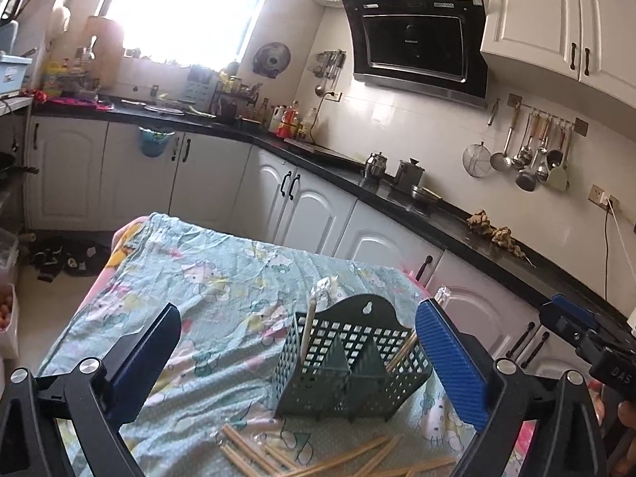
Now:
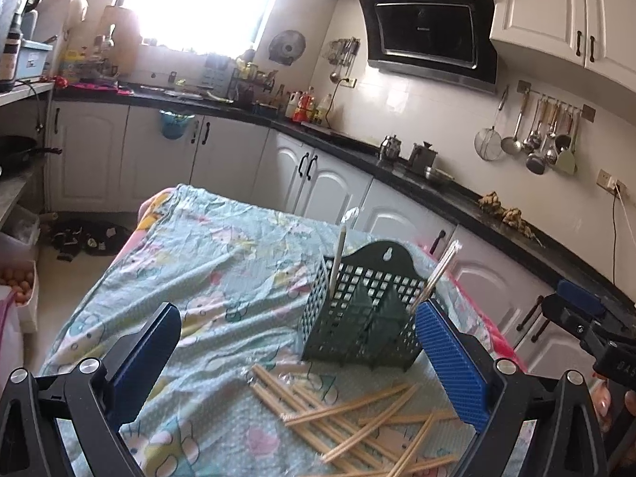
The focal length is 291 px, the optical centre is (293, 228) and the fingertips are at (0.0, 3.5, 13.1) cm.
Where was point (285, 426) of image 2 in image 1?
out of view
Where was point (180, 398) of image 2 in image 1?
[149, 462]
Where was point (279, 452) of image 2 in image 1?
out of view
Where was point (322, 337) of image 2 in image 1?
[296, 393]
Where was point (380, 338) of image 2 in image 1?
[358, 395]
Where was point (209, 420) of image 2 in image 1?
out of view
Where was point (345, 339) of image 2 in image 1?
[321, 396]
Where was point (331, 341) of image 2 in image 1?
[306, 397]
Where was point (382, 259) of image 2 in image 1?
[361, 313]
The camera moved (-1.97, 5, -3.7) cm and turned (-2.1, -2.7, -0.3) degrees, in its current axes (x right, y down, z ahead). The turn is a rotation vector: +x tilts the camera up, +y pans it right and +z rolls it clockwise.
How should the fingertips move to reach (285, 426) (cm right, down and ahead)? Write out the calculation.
Same point in image 1: out of view, so can't triangulate
Depth by eye ≈ 24.9 cm
Right of the camera ≈ -0.9 cm
Down from the camera ≈ 20.5 cm
From the fingertips = (right, down, depth) − fingertips = (-0.9, 20.5, 24.9) − (0.0, 3.5, 13.1) = (-0.9, 17.0, 11.8) cm
Between the fingers? no
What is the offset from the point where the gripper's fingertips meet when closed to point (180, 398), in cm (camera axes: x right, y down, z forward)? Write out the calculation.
Same point in image 1: (149, 462)
Lens distortion: too large to triangulate
Depth by eye ≈ 23.6 cm
Right of the camera ≈ -11.3 cm
Down from the camera ≈ 16.9 cm
From the fingertips = (right, down, depth) − fingertips = (-11.3, 16.9, 23.6) − (0.0, 3.5, 13.1) = (-11.3, 13.4, 10.5) cm
Between the fingers? no
